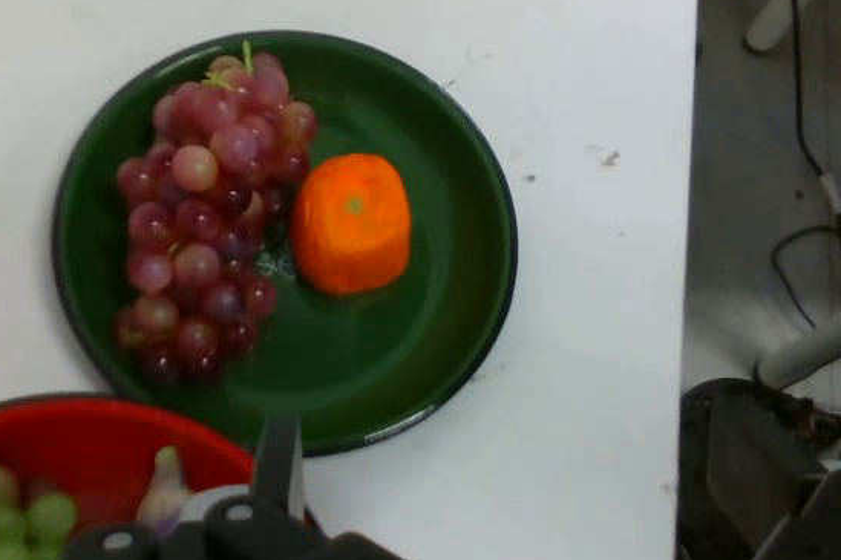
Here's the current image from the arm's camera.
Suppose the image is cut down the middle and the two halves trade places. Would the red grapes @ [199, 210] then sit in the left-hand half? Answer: No
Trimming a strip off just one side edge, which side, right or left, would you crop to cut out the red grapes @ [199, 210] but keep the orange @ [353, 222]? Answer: Left
